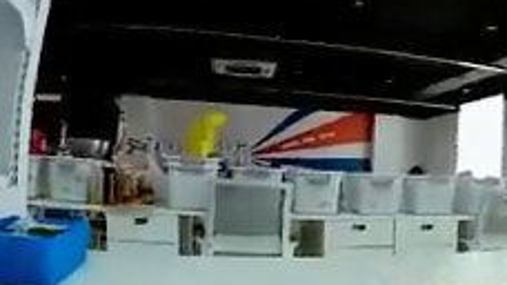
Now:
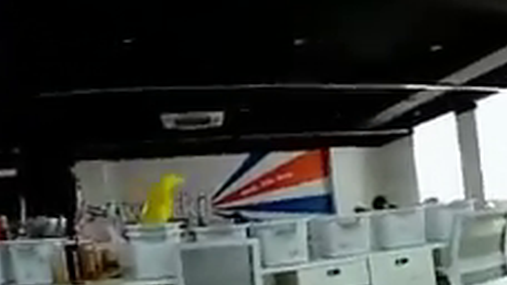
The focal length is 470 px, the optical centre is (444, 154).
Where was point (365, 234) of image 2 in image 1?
[396, 196]
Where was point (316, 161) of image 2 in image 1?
[360, 125]
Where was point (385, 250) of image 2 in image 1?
[413, 214]
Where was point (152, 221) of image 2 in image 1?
[192, 154]
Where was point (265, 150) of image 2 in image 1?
[312, 107]
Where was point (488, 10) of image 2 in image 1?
out of view
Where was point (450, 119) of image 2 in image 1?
[498, 102]
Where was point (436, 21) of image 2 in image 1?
[495, 2]
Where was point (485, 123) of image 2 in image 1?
out of view
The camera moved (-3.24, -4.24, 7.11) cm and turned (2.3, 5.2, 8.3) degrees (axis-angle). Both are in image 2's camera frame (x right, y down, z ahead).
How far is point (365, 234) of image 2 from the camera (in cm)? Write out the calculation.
Match in image 1: (396, 196)
Lens distortion: small
Without the rotation = (396, 196) rotated by (-2.3, -5.2, -8.3) degrees = (360, 225)
Parallax in y = 225 - 234 = -9 px, too small to triangulate
Depth by eye ≈ 253.3 cm
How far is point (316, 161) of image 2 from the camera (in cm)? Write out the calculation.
Match in image 1: (360, 125)
Lens distortion: small
Without the rotation = (360, 125) rotated by (-2.3, -5.2, -8.3) degrees = (313, 159)
Parallax in x = 313 - 316 = -3 px, too small to triangulate
Depth by eye ≈ 601.6 cm
